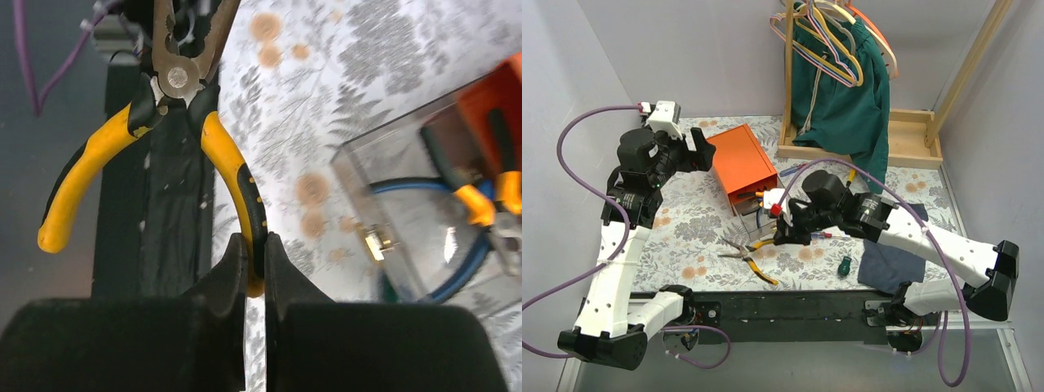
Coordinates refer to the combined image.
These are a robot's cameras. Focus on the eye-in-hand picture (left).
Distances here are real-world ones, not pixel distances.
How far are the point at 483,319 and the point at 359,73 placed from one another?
31.7 cm

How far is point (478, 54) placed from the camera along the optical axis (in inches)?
15.49

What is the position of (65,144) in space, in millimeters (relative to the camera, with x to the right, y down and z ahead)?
(-241, -67, 390)

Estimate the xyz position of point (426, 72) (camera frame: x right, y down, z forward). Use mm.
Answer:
(204, -157, 392)

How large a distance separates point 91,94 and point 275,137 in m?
0.238

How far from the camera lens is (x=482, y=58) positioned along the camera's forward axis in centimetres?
39.3

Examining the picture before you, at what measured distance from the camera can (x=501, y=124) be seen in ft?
0.898

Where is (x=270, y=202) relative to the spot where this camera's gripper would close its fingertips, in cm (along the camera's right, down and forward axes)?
(1.3, -1.6, 22.6)

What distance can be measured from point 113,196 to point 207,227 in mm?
119

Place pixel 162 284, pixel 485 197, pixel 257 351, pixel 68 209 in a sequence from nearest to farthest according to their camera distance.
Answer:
1. pixel 257 351
2. pixel 68 209
3. pixel 485 197
4. pixel 162 284

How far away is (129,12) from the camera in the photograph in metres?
0.322

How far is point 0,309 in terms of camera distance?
1.198ft

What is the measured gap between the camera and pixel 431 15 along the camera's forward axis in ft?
1.319

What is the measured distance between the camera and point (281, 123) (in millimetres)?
387

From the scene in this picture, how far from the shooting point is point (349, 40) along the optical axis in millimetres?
400

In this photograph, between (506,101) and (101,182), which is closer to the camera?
(506,101)

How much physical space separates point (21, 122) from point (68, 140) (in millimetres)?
68

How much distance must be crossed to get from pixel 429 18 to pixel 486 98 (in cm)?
18.1

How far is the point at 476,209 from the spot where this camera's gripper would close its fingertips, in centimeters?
20.9

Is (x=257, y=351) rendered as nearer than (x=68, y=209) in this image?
Yes

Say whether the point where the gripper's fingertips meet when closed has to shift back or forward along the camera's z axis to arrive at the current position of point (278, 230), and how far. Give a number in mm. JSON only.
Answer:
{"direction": "forward", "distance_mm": 221}

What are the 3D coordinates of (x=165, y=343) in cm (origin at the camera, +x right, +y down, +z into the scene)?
(-0.9, 1.4, 3.1)

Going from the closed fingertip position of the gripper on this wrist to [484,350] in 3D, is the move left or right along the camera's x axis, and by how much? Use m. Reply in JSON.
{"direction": "right", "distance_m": 0.023}

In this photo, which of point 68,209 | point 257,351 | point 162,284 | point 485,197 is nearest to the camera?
point 257,351

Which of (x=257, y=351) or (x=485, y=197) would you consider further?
(x=485, y=197)

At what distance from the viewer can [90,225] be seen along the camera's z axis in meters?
0.376

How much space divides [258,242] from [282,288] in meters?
0.048
